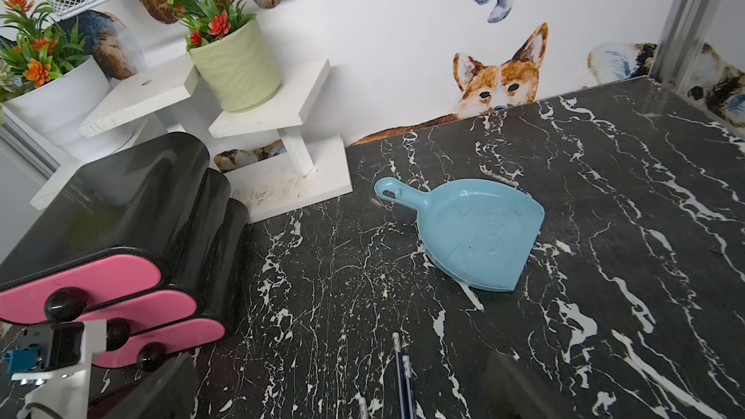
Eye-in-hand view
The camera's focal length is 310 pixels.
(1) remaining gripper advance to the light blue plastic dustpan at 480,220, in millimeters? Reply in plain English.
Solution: The approach depth from the fingertips to the light blue plastic dustpan at 480,220 is about 278 millimeters.
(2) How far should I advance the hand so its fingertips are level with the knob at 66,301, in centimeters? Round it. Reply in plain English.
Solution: Along where the gripper points, the separation between its tips and the knob at 66,301 is 15 centimeters.
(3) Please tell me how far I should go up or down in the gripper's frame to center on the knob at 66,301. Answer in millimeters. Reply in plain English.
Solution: For the arm to point straight at the knob at 66,301, its up/down shift in the gripper's own frame is 117 millimeters down.
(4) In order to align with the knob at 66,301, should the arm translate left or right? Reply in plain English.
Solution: The side of the gripper that the knob at 66,301 is on is the left.
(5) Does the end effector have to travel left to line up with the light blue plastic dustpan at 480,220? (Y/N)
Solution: N
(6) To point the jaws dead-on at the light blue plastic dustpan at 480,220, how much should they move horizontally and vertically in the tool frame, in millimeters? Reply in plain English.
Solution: The alignment correction needed for the light blue plastic dustpan at 480,220 in gripper coordinates is 172 millimeters right and 116 millimeters down.
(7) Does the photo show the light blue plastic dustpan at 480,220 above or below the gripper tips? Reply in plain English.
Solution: In the photo, the light blue plastic dustpan at 480,220 is above the gripper tips.
